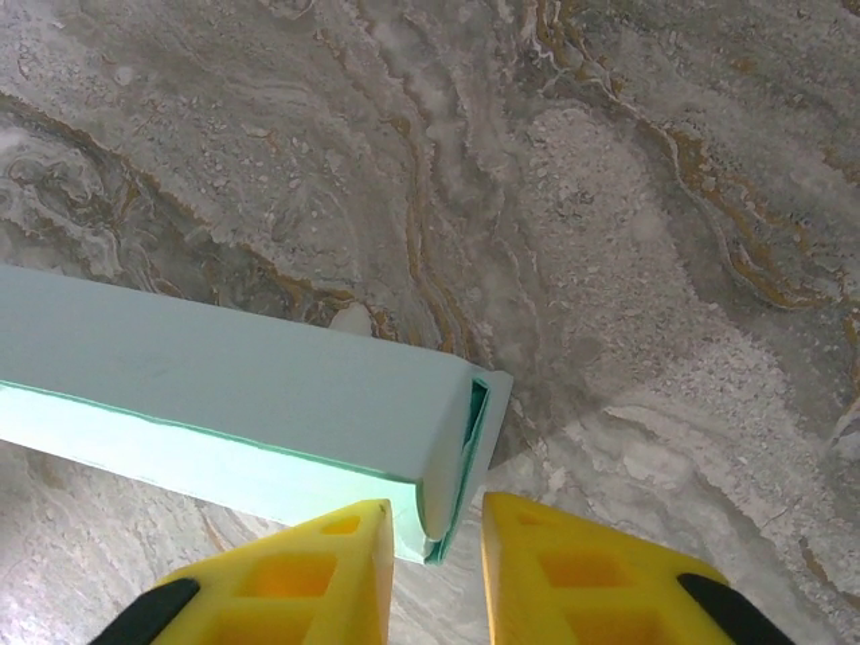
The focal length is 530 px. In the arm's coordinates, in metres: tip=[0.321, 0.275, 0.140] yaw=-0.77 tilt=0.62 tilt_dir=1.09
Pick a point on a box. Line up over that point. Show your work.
Box: pixel (241, 383)
Where the gripper would land: (497, 455)
Error right in the picture: about -0.034 m
Error up in the picture: about 0.025 m
Picture right, in the arm's axes = (cos(yaw), sin(yaw)) = (cos(-0.77), sin(-0.77)) = (0.718, -0.696)
Picture up, in the arm's axes = (-sin(yaw), cos(yaw)) = (0.696, 0.718)
Move = error right * picture right + error up * picture up = -0.034 * (0.718, -0.696) + 0.025 * (0.696, 0.718) = (-0.007, 0.042) m
Target = tip + move = (0.321, 0.275) + (-0.007, 0.042) = (0.314, 0.317) m
Length of the move = sqrt((-0.007)^2 + 0.042^2) = 0.043 m
Lined up before moving (within 0.02 m)? 0.043 >= 0.02, so no
